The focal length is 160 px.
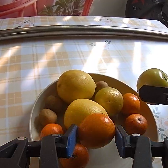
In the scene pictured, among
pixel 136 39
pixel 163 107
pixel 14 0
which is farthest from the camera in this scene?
pixel 14 0

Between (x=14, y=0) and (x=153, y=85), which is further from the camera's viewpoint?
(x=14, y=0)

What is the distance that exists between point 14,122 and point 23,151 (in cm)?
16.2

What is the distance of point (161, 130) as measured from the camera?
0.254 meters

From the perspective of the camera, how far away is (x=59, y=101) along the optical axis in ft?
0.760

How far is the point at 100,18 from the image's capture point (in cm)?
52.6

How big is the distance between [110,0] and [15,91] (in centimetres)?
150.4

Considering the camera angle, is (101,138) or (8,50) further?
(8,50)

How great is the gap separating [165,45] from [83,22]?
0.957 ft

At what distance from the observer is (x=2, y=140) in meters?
0.199

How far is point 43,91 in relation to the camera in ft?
0.779

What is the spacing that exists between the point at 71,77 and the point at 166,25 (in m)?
0.849

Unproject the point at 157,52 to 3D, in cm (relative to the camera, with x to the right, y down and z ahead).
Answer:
(22.4, -9.9, 43.7)

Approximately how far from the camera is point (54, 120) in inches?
8.29

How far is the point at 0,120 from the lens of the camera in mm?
220

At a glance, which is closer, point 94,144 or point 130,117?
point 94,144

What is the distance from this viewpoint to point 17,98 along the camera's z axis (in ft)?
0.829

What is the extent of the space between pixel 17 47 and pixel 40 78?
0.386 ft

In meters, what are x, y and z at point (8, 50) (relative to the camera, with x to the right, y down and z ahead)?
(-0.176, -0.078, 0.330)

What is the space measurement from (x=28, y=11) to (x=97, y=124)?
745 millimetres

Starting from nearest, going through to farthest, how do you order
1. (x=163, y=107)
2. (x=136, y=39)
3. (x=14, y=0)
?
(x=163, y=107) → (x=136, y=39) → (x=14, y=0)

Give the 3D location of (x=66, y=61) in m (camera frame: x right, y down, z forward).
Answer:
(-0.039, -0.048, 0.334)

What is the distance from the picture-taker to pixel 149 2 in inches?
43.52
